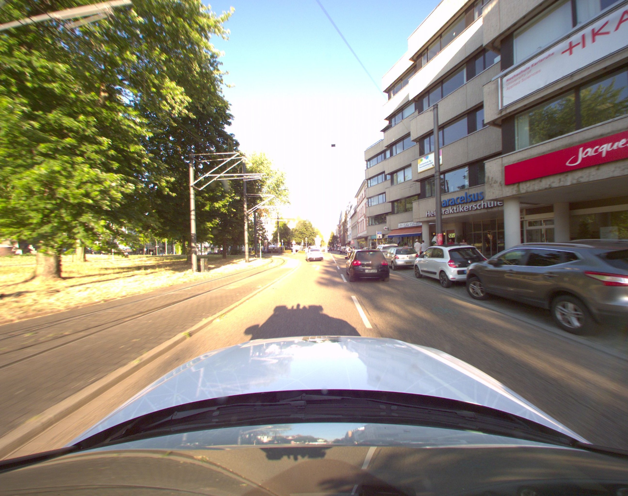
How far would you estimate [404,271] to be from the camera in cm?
1429

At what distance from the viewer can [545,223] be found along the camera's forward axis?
1787cm

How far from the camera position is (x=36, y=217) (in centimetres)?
785

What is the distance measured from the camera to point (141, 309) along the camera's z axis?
6038 millimetres

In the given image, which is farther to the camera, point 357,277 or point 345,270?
point 345,270

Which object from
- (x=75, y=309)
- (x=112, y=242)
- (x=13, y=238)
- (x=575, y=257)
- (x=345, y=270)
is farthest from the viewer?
(x=345, y=270)

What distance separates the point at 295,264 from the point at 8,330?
17.5 m

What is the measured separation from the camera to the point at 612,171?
824 centimetres

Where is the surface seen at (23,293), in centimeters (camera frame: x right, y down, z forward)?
(-855, 136, 682)

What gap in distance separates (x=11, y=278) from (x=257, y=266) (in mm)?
13116

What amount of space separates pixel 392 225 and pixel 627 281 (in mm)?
29379

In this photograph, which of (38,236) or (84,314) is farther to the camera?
(38,236)

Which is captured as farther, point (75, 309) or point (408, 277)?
point (408, 277)

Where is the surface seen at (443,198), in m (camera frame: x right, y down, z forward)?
(10.47, -3.93, 19.63)

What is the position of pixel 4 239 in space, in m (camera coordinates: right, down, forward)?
(-9.88, -0.21, 7.39)

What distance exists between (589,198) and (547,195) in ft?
11.6

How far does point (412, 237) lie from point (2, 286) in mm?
32501

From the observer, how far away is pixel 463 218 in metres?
21.1

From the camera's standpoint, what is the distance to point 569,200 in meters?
13.1

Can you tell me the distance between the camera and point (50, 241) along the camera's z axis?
7.61 metres

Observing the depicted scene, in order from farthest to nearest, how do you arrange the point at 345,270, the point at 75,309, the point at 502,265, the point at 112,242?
the point at 345,270, the point at 112,242, the point at 75,309, the point at 502,265

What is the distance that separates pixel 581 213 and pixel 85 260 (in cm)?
3360

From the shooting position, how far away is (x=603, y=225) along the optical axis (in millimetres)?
15276
